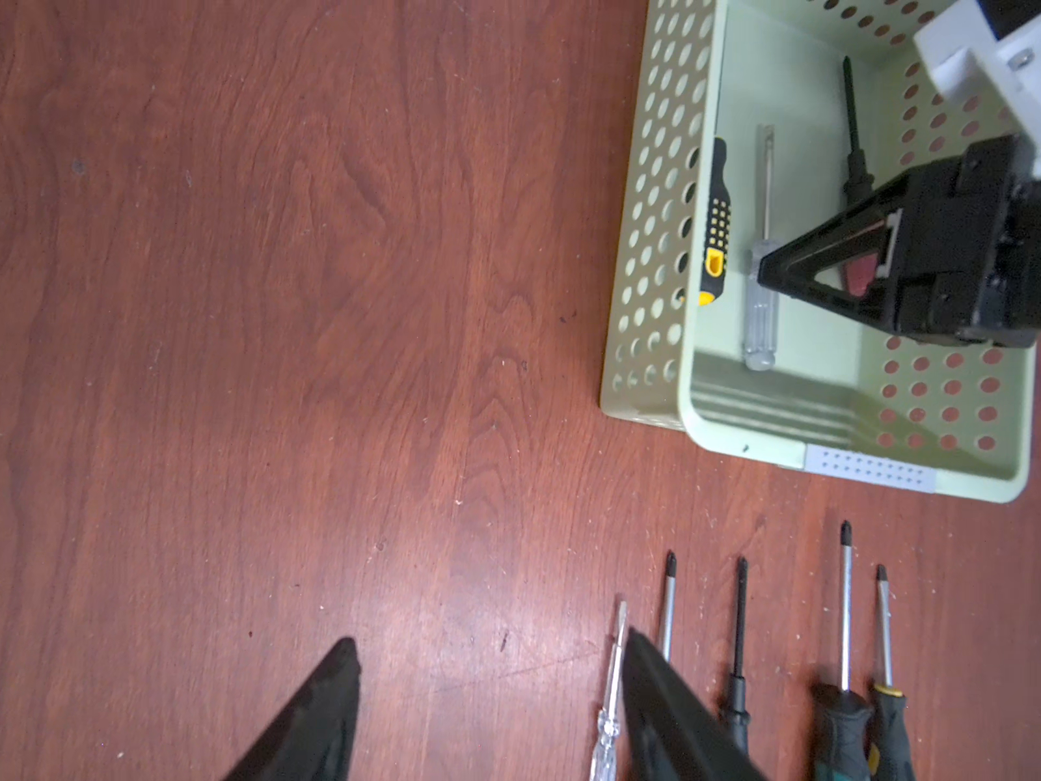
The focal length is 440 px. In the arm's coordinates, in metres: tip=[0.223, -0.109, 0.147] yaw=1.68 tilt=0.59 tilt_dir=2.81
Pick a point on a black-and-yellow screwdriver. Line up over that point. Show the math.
Black-and-yellow screwdriver: at (888, 733)
Spot straight below the gripper: (425, 515)
Gap right in the image: about 0.293 m
Gap up in the image: about -0.140 m
Image right, in the arm's axes = (cos(yaw), sin(yaw)) = (cos(1.68), sin(1.68)) = (-0.109, 0.994)
Image up, in the arm's axes = (-sin(yaw), cos(yaw)) = (-0.994, -0.109)
Move = gap right * image right + gap up * image up = 0.293 * (-0.109, 0.994) + (-0.140) * (-0.994, -0.109) = (0.107, 0.307) m
Goal = tip + move = (0.223, -0.109) + (0.107, 0.307) = (0.330, 0.198) m
Distance to move = sqrt(0.107^2 + 0.307^2) = 0.325 m
Lined up before the move (within 0.02 m)? 0.325 >= 0.02, so no
